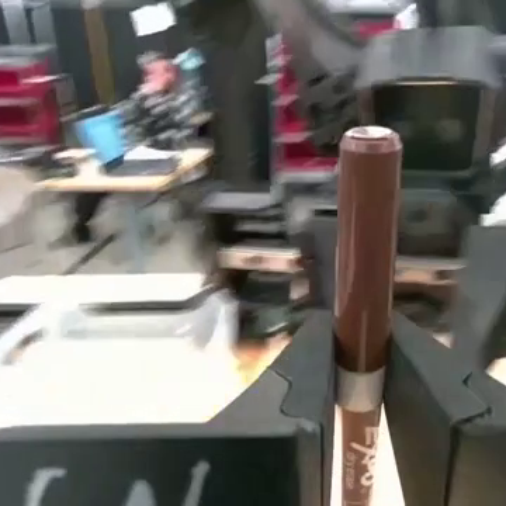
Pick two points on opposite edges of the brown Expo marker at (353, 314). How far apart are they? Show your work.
Actual span: about 1.0 cm
Edge pixels: (334, 313), (389, 317)
Apparent span = sqrt((389 - 334)^2 + (317 - 313)^2) = 55 px
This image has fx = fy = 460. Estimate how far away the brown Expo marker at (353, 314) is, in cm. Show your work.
Depth = focal length * actual span / apparent span = 460 * 1.0 / 55 = 8.4 cm
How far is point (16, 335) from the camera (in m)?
0.42
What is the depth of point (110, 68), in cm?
412.1
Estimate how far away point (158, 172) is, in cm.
182.6
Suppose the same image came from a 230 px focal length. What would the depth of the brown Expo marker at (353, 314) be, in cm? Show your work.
Depth = focal length * actual span / apparent span = 230 * 1.0 / 55 = 4.2 cm
